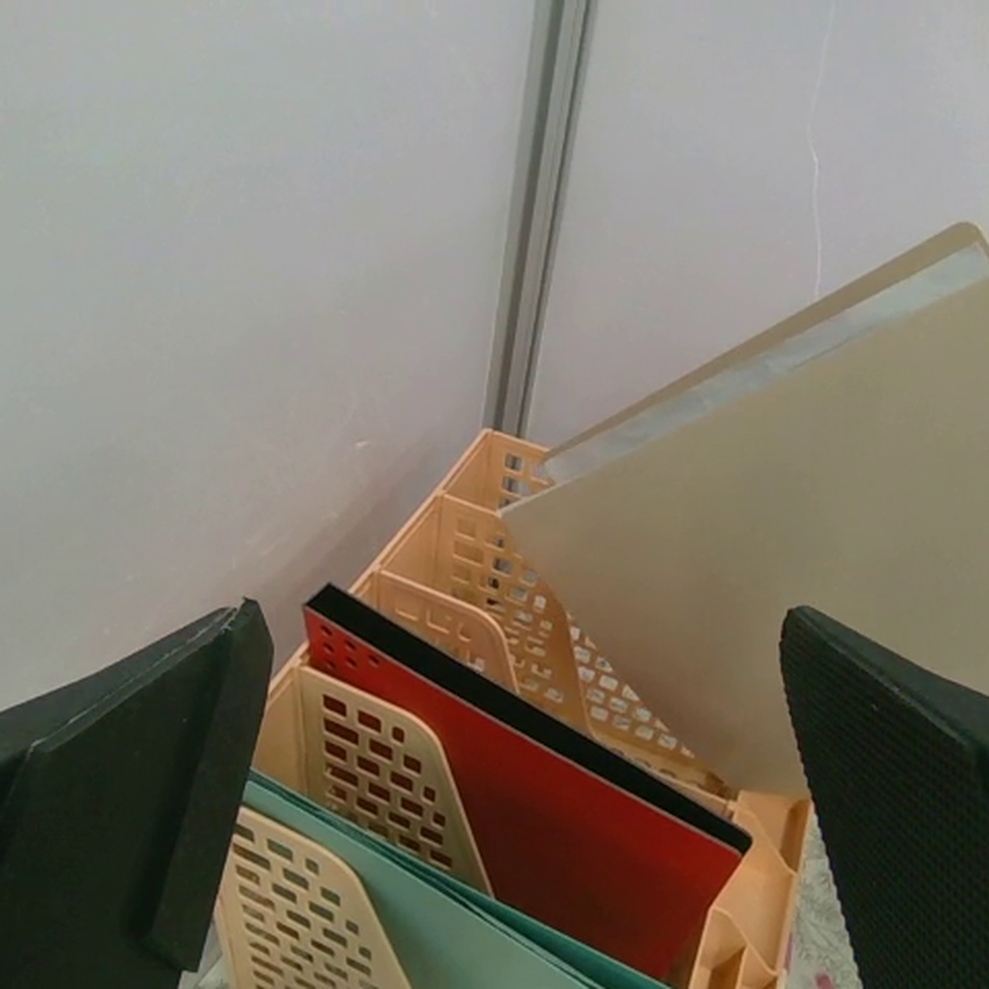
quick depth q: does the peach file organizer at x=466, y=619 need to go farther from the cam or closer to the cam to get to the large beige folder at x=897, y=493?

Closer

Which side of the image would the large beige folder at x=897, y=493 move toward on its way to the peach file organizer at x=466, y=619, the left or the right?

Left

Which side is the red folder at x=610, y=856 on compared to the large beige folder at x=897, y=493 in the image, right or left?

Left

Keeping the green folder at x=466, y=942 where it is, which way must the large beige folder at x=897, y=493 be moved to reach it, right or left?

Left

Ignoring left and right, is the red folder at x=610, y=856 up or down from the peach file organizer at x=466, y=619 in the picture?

Down

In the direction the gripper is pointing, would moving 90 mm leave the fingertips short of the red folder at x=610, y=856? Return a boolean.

False

